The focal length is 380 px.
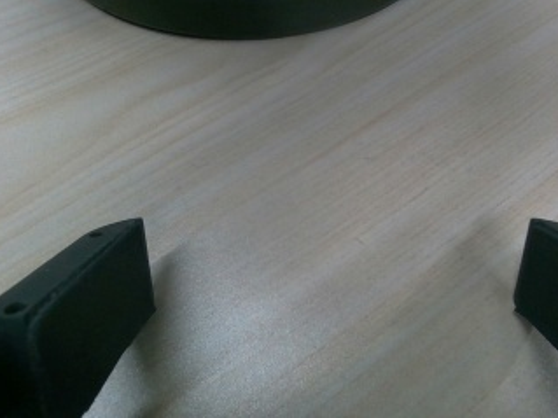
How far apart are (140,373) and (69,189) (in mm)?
65

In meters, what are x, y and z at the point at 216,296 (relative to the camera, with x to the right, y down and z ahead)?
(-0.018, 0.026, 0.111)

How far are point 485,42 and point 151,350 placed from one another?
17.4cm

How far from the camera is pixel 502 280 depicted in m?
0.112

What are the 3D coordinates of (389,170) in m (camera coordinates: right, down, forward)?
(0.038, -0.013, 0.130)

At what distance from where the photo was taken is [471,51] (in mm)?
156

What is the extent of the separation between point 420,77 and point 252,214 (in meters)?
0.089

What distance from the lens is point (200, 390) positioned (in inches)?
3.92

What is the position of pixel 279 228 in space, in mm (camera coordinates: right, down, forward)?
(0, 6, 121)

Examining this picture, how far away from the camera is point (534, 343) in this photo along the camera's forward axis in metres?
0.102

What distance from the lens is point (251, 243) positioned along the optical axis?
4.66 inches

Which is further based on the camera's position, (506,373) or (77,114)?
(77,114)

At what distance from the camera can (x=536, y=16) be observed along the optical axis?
166 mm

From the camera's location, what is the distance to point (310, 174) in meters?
0.130

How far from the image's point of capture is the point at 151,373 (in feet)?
0.333

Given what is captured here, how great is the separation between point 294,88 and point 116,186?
75 mm

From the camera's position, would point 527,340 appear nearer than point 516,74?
Yes

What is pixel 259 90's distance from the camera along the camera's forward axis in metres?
0.147

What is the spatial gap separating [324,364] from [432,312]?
35 millimetres

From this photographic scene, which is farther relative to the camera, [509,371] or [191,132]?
[191,132]

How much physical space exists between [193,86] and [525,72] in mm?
135
